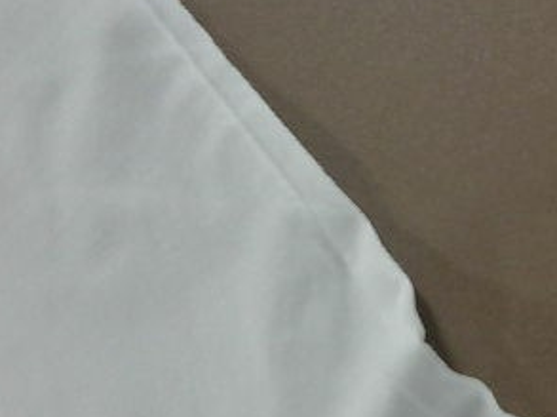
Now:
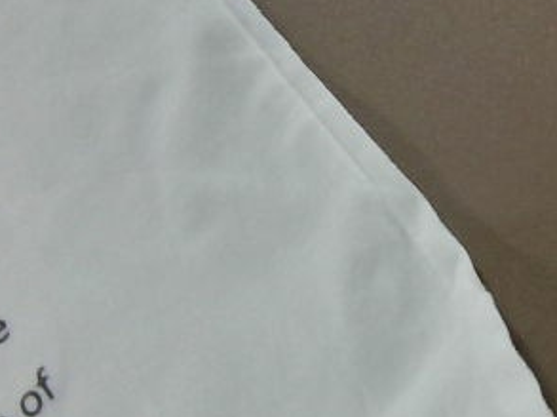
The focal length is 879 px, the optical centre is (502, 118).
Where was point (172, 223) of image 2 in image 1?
[73, 249]
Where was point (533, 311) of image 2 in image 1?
[493, 352]
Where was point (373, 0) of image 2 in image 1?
out of view
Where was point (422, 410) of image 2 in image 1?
out of view
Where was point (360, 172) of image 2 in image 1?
[290, 187]
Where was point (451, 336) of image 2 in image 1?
[395, 382]
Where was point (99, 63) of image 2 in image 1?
out of view
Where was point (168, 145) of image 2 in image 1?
[70, 157]
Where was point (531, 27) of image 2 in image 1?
[491, 14]
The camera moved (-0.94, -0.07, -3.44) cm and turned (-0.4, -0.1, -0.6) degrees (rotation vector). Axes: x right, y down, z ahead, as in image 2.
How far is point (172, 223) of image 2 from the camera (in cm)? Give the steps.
In image 1: (73, 249)
Lens distortion: small
Without the rotation = (73, 249) rotated by (0.4, 0.1, 0.6) degrees = (74, 238)
Parallax in x = 74 − 172 = -98 px
Pixels from centre = 74 − 502 = -428 px
Depth = (focal length × move right − pixels from centre × move ahead) ÷ parallax = (879 × (-0.94) − (-428) × (-3.44)) ÷ (-98) = (-826.26 − 1472.32) ÷ (-98) = -2298.58 ÷ (-98) = 23.5 cm
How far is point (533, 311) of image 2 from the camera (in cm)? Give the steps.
In image 1: (493, 352)
Lens distortion: small
Without the rotation = (493, 352) rotated by (0.4, 0.1, 0.6) degrees = (492, 345)
Parallax in x = 492 − 533 = -41 px
Pixels from centre = 492 − 502 = -10 px
Depth = (focal length × move right − pixels from centre × move ahead) ÷ parallax = (879 × (-0.94) − (-10) × (-3.44)) ÷ (-41) = (-826.26 − 34.4) ÷ (-41) = -860.66 ÷ (-41) = 21.0 cm
